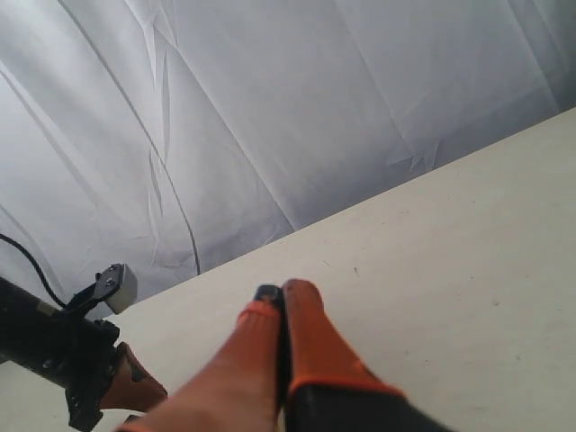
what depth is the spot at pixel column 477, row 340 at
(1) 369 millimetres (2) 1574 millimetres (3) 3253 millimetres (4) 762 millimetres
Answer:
(1)
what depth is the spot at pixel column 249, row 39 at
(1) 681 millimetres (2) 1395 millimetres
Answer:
(1)
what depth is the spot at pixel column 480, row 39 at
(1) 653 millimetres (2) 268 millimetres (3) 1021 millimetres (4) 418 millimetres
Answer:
(1)
